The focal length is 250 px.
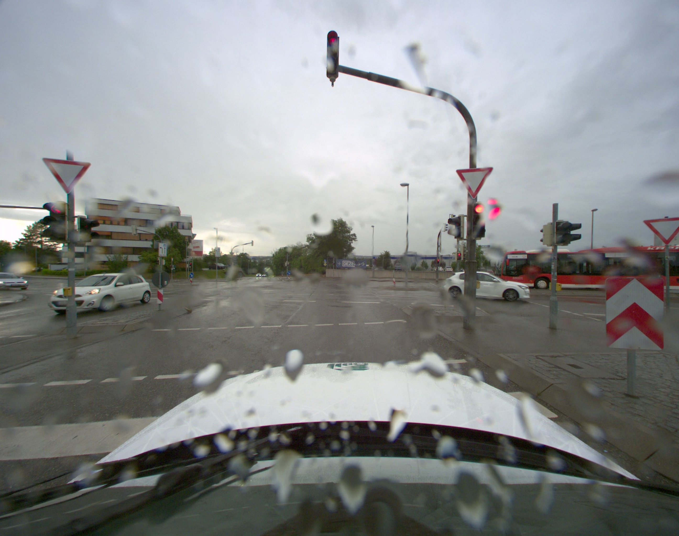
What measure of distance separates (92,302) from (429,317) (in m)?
12.9

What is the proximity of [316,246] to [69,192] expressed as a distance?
53.7 m

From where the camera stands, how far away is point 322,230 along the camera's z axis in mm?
49059

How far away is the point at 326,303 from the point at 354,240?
39.9m

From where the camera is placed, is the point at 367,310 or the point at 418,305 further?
the point at 418,305

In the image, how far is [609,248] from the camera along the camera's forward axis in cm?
1790

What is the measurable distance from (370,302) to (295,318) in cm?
422

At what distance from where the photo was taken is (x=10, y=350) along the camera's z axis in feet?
16.5

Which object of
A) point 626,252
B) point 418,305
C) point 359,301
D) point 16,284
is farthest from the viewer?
point 16,284

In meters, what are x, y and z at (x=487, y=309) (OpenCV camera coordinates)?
(4.92, 1.47, 8.74)

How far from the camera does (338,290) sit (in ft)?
60.3

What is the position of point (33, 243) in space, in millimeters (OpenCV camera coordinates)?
(-92261, -6751, 75481)

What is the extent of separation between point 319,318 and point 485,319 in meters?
4.93

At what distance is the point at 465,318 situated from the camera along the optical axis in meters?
6.35

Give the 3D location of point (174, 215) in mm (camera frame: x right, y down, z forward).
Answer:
(-40538, -12091, 60712)

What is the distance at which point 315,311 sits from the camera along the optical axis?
925 cm

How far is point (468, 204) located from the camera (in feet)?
20.9

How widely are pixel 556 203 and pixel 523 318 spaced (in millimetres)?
3462

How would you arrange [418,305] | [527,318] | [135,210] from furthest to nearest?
[135,210], [418,305], [527,318]

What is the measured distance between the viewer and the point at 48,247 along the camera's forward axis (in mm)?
78363

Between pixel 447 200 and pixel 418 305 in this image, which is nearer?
pixel 447 200

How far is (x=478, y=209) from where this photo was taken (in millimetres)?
6062

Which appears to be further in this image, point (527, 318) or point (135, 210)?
point (135, 210)
